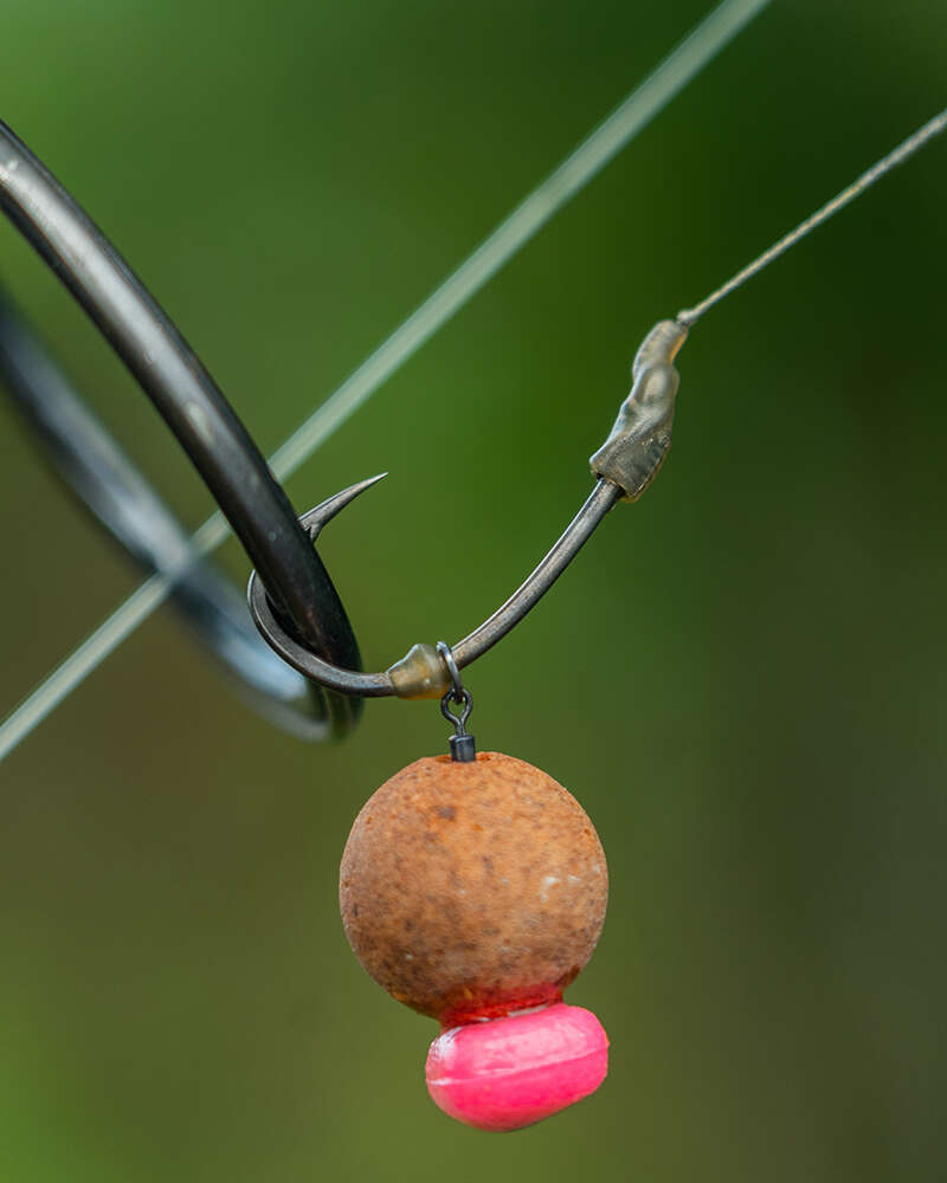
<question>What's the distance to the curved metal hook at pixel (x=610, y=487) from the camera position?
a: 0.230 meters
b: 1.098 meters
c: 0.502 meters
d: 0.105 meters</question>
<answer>d</answer>
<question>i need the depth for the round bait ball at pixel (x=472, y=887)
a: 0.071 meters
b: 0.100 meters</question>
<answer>b</answer>
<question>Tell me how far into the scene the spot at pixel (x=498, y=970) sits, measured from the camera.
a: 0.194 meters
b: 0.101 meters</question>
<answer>b</answer>
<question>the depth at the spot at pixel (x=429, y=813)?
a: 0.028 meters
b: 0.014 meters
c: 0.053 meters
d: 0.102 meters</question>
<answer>d</answer>
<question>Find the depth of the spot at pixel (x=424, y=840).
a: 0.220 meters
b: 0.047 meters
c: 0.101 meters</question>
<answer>c</answer>
